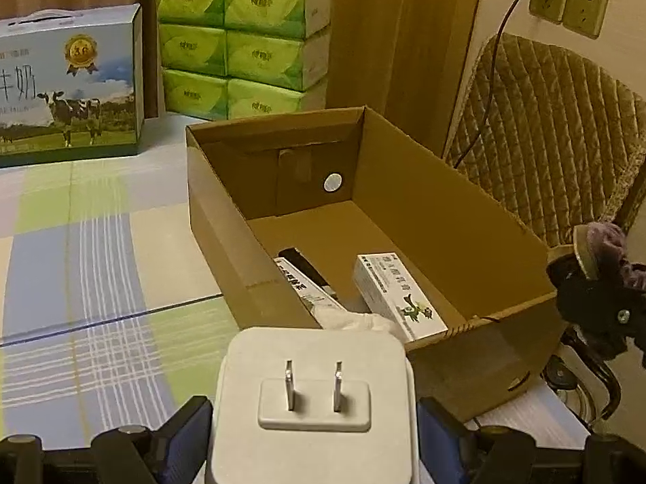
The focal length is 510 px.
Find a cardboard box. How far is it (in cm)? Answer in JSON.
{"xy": [334, 184], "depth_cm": 60.2}
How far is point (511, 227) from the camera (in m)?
0.400
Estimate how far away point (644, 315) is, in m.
0.154
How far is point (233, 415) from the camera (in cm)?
13.0
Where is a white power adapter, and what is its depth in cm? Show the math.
Position in the image: (315, 447)
Edge pixels: (212, 427), (415, 433)
Apparent size = sqrt((415 - 212)^2 + (433 - 427)^2) = 203 px
True size: about 5.3 cm
Distance = focal length * true size / apparent size = 510 * 5.3 / 203 = 13.3 cm
